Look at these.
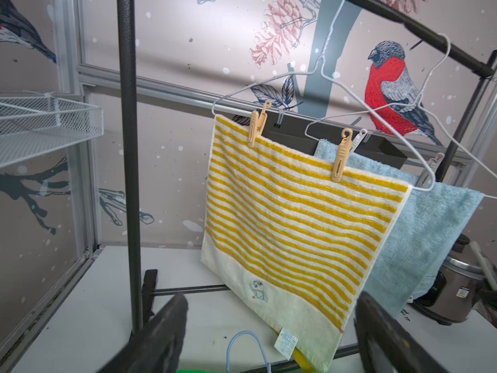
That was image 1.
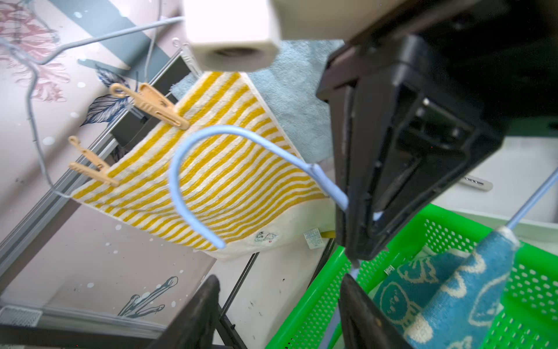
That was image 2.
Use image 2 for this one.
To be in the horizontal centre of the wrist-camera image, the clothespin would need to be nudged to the right.
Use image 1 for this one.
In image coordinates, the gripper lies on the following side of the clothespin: left.
